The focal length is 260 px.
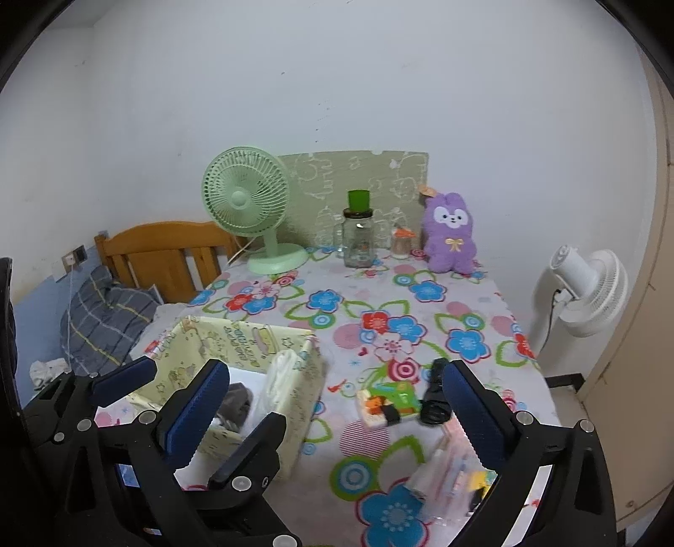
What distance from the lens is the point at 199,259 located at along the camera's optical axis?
2.820ft

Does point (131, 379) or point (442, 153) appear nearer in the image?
point (131, 379)

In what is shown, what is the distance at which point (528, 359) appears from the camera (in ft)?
1.080

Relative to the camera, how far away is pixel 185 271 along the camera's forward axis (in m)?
0.906

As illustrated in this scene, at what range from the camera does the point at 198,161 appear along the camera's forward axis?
69.8cm

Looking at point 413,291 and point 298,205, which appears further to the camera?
point 298,205

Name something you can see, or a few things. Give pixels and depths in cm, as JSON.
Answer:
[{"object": "small colourful toy", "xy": [381, 404], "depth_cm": 28.5}]

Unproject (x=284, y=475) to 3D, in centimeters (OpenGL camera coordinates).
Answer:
(-5.4, -20.0, -22.1)

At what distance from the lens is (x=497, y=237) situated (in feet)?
2.171

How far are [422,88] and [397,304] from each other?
1.847 ft

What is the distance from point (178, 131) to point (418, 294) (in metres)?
0.902

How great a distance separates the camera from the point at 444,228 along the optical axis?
0.579 metres

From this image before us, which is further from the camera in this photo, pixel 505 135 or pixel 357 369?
pixel 505 135

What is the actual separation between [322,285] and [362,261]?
0.410 feet

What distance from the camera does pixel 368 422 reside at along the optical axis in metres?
0.265

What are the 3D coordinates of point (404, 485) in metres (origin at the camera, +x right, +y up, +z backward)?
(0.073, -0.207, -0.208)

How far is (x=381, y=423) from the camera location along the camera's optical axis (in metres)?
0.263

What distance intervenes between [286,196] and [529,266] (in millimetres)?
772
